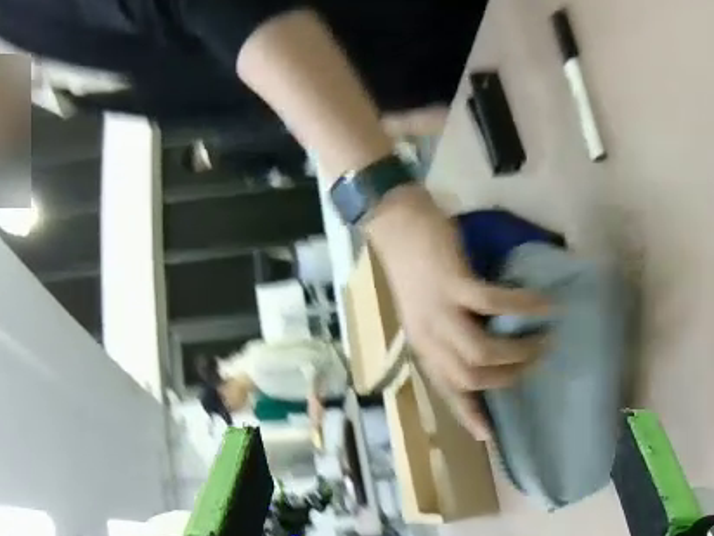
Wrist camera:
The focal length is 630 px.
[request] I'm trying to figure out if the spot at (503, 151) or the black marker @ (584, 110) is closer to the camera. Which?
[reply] The black marker @ (584, 110)
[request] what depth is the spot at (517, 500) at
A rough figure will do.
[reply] 77 centimetres
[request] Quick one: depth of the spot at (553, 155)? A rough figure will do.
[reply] 56 centimetres
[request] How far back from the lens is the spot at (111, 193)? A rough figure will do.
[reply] 595 centimetres
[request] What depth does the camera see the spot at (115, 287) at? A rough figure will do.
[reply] 587 centimetres
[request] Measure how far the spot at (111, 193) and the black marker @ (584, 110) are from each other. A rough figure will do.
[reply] 610 centimetres
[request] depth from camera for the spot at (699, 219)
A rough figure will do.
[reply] 36 centimetres
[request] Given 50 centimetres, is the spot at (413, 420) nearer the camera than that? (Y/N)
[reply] N
